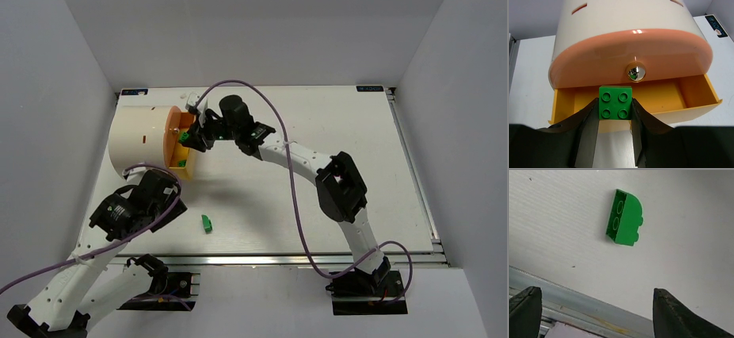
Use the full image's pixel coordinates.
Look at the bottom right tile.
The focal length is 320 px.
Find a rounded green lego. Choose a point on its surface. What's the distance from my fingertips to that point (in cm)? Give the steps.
Where the fingertips would meet: pixel (595, 293), depth ≈ 14.9 cm
Rounded green lego: pixel (625, 217), depth ≈ 29.0 cm
Ahead = object depth − fingertip depth = 29.0 − 14.9 = 14.1 cm
Right of the fingertips ≈ 2.2 cm
Down from the fingertips ≈ -5.3 cm
Distance = √(ahead² + right² + down²) = √(14.1² + 2.2² + (-5.3)²) = 15.2 cm
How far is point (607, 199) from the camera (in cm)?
31.2
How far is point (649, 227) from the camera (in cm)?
33.5
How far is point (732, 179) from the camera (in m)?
0.34
